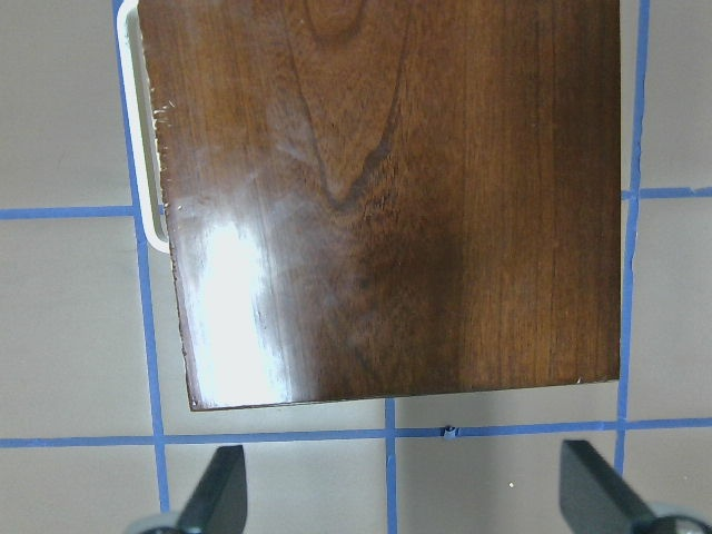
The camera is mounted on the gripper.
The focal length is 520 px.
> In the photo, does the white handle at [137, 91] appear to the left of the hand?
Yes.
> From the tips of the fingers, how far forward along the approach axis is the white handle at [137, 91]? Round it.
The white handle at [137, 91] lies ahead of the gripper tips, along the gripper axis, by 20 centimeters.
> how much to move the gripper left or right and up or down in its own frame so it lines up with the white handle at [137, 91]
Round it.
To line the gripper up with the white handle at [137, 91] in its own frame, it should move 16 centimeters left and 15 centimeters up.
